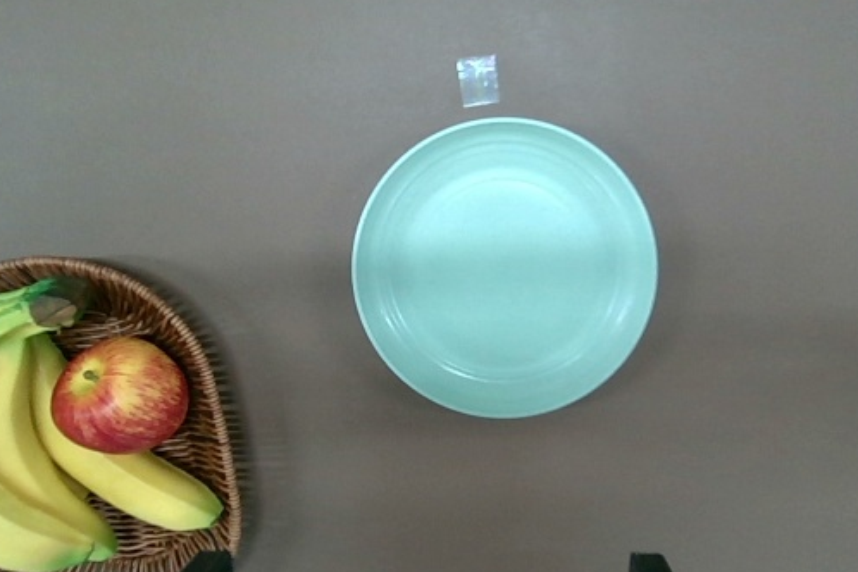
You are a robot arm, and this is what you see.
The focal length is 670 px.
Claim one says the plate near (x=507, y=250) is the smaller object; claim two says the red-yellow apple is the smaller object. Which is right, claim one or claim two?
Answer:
Claim two
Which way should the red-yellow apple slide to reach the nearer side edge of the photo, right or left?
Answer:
Left
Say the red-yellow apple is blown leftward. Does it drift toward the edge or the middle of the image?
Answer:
The edge
